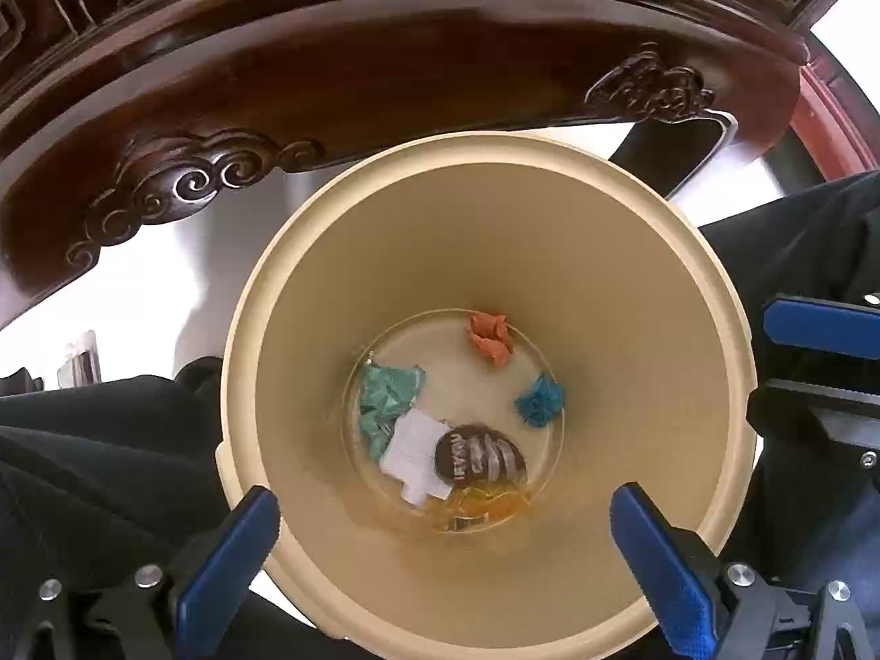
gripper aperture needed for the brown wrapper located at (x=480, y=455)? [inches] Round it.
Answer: 2 inches
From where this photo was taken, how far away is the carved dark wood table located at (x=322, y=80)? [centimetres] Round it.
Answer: 14 centimetres
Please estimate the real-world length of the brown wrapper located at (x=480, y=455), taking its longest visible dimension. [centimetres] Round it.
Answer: 8 centimetres
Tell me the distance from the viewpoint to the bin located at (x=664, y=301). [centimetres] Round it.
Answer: 24 centimetres
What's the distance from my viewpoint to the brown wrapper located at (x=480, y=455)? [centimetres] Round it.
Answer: 38 centimetres
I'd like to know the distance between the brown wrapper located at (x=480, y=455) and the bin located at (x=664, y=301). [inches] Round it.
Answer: 9 inches
